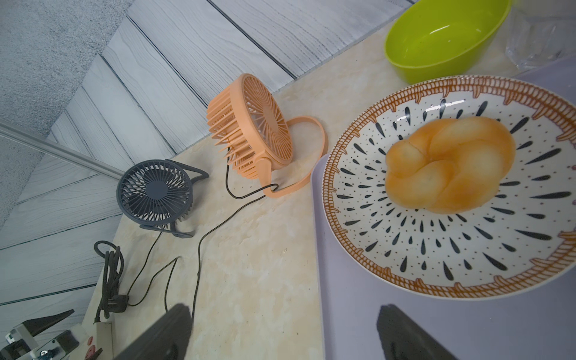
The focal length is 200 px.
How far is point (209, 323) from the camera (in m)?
0.316
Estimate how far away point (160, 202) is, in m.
0.382
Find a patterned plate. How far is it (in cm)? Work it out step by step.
Pixel: (489, 251)
Edges: (449, 77), (449, 297)
Span in the image = 297 - 77 = 220 px
Real span ≈ 19.3 cm
Distance from the camera = focal length * real span / span in the image = 200 * 19.3 / 220 = 17.5 cm
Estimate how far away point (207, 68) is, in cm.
42.3
